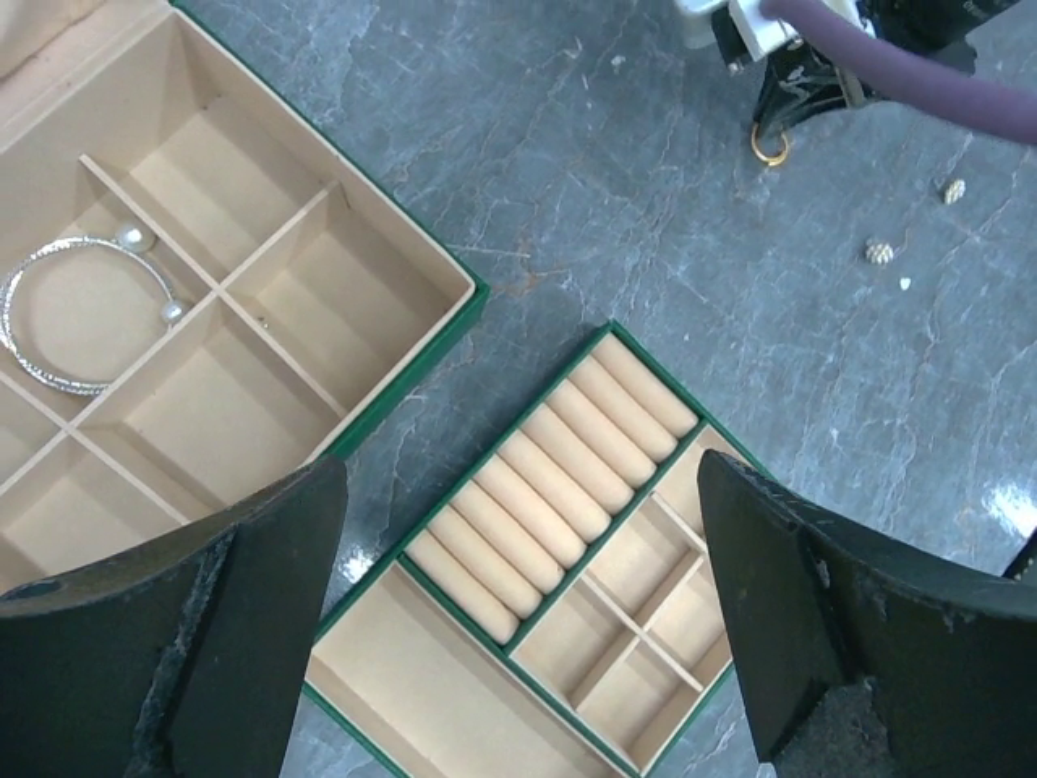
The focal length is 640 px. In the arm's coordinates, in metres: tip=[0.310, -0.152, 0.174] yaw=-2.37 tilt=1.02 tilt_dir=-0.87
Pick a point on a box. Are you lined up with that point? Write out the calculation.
Box: pixel (538, 636)
Where the gripper would land, going straight down: (488, 475)
Offset right in the image ≈ 0.024 m
Offset up in the image ≈ -0.075 m
Image right, in the arm's axes = (cos(yaw), sin(yaw)) = (cos(-2.37), sin(-2.37)) = (-0.717, -0.697)
Image up, in the arm's axes = (-sin(yaw), cos(yaw)) = (0.697, -0.717)
Move = offset right · image right + offset up · image up = 0.024 · (-0.717, -0.697) + (-0.075) · (0.697, -0.717) = (-0.069, 0.037) m
New position = tip + move = (0.310, -0.152) + (-0.069, 0.037) = (0.241, -0.115) m
Distance to move = √((-0.069)² + 0.037²) = 0.078 m
Lined up (within 0.02 m)? 0.078 ≥ 0.02, so no
